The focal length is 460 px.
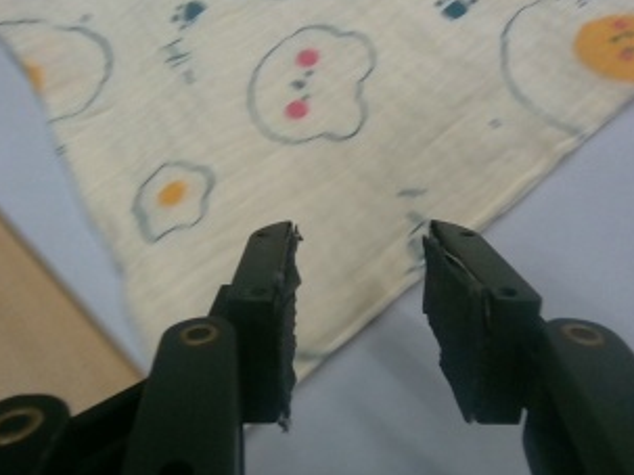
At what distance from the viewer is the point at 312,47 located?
0.623 ft

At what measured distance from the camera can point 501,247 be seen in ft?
0.485

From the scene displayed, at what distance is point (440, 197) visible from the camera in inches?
6.27

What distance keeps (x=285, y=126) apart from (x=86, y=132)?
0.083m

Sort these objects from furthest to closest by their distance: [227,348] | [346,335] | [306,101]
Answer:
[306,101], [346,335], [227,348]

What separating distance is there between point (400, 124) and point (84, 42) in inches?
5.90

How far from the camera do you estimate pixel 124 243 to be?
0.542ft

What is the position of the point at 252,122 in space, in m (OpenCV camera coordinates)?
(-0.026, -0.046, 0.180)

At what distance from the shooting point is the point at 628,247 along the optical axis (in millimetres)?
137

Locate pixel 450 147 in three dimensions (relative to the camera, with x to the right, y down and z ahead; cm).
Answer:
(4.9, -3.3, 16.5)

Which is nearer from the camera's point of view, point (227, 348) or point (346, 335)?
point (227, 348)

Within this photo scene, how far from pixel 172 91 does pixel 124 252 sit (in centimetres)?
7.2

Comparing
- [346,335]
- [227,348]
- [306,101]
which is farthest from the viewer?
[306,101]

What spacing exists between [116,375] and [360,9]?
6.75 inches

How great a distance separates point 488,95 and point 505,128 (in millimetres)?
17

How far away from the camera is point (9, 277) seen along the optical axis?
16.7 cm

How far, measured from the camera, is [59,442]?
52 millimetres

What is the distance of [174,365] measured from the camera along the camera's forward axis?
6.1cm

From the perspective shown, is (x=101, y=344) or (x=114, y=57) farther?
(x=114, y=57)

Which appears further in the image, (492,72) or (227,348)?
(492,72)

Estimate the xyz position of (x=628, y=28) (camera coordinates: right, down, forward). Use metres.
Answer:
(0.121, -0.081, 0.173)

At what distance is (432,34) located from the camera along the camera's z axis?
7.29 inches

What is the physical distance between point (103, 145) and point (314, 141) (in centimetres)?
8.6
